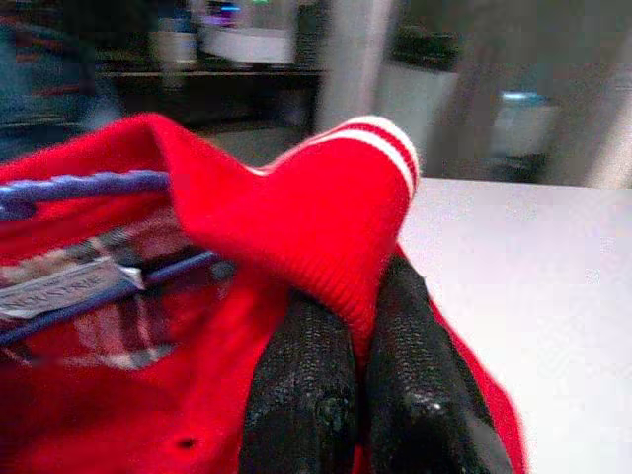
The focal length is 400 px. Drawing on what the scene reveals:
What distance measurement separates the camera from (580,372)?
273 mm

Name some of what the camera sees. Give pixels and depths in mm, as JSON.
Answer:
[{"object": "white label", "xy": [69, 286], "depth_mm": 123}]

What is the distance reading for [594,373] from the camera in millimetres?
274

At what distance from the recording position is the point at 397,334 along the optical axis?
0.065 meters

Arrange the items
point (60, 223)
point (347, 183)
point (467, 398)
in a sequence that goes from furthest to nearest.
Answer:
point (60, 223) > point (347, 183) > point (467, 398)

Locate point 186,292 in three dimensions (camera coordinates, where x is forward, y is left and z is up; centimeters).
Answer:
(12.6, 4.0, -1.9)

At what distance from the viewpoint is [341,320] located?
66 mm

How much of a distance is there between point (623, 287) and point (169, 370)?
43.2 cm

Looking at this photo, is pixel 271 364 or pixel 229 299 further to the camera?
pixel 229 299

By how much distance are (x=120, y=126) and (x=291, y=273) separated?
5.8 centimetres

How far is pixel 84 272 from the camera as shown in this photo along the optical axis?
0.120 meters

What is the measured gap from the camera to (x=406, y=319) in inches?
2.62

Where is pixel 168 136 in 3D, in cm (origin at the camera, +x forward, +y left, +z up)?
(8.7, 3.2, 2.1)

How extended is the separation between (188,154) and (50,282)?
7.1 centimetres

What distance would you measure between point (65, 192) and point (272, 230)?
0.057 meters

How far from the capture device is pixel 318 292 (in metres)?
0.066

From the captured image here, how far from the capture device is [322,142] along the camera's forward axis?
95 mm

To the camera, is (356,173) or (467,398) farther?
(356,173)
